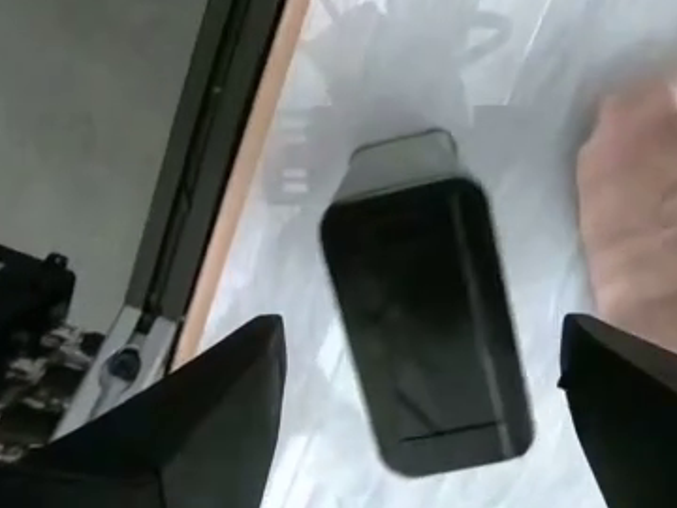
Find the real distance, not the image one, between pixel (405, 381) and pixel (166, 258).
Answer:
11.5 cm.
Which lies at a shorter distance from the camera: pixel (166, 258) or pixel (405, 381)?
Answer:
Pixel (405, 381).
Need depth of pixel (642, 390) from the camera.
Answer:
7.8 cm.
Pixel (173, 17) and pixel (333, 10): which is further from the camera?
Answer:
Pixel (173, 17).
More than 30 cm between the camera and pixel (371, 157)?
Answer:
Nope.
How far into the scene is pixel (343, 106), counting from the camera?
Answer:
18.7 cm.
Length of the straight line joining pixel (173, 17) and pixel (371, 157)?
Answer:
78.6 cm.
